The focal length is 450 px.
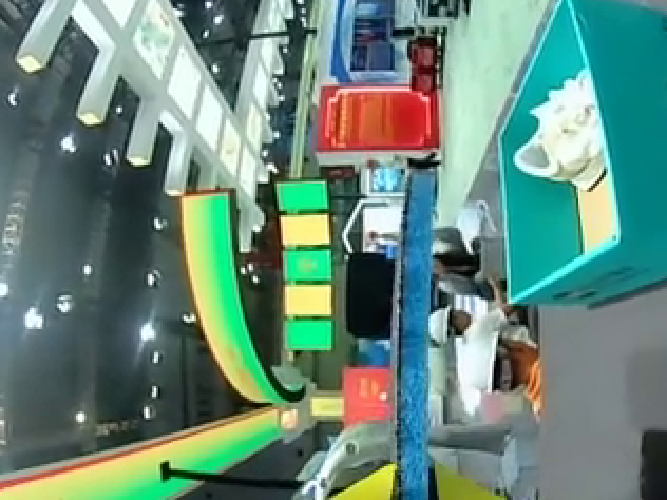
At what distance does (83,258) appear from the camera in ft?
19.803

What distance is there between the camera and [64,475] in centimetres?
462.6

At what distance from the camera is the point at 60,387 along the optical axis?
212.29 inches

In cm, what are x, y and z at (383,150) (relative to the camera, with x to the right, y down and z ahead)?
(82.0, -173.6, 764.1)

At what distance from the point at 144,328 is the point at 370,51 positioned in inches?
246.85

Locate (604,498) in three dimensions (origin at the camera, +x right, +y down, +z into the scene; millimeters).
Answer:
(393, 367, 497)

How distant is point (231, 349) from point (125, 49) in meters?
5.568

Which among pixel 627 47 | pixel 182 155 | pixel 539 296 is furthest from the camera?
pixel 182 155

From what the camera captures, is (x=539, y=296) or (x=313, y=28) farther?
(x=313, y=28)

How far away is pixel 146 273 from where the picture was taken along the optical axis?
7.276 metres

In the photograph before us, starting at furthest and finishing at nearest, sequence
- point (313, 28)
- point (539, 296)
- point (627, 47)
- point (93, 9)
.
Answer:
point (313, 28)
point (93, 9)
point (539, 296)
point (627, 47)

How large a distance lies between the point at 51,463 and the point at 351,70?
8.107 metres

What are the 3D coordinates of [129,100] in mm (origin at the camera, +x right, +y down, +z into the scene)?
(-3513, -2578, 6759)

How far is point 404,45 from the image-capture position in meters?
7.534

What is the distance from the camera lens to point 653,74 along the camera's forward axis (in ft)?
1.106

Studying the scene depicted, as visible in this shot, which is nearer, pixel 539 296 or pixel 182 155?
pixel 539 296

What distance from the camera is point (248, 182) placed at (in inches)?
348.90

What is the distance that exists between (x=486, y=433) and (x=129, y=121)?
696.5 cm

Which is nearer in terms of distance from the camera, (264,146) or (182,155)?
(182,155)

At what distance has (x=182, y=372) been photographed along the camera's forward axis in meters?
7.937

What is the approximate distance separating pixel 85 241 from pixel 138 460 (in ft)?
11.207

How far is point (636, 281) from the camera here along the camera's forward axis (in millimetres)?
427

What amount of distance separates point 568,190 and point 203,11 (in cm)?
903.1
